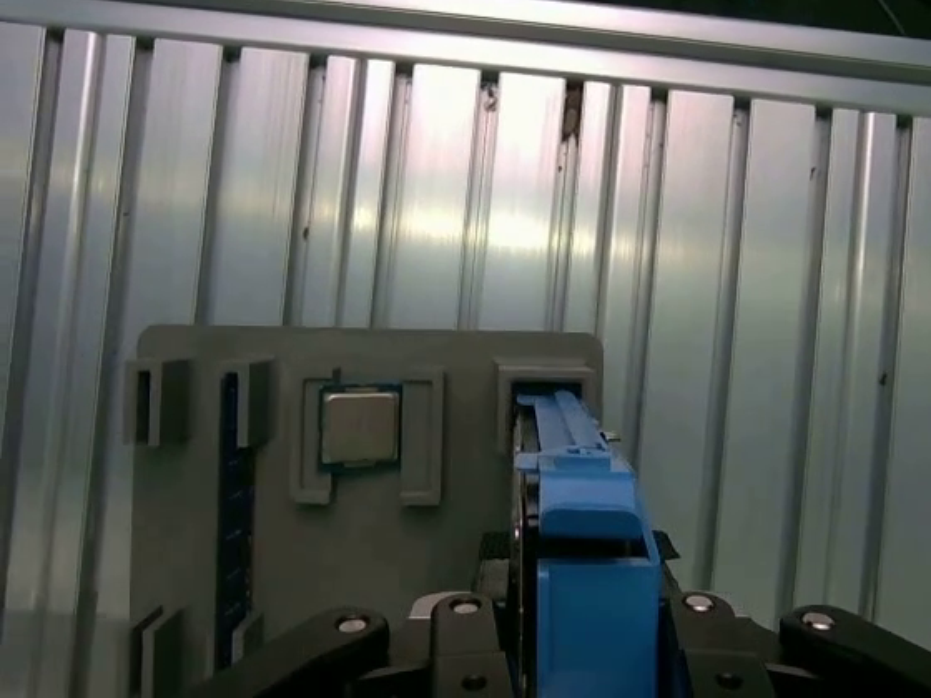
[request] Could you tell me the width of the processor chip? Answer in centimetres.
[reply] Around 3.2 cm.
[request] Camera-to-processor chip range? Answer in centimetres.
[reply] Around 28.5 cm.
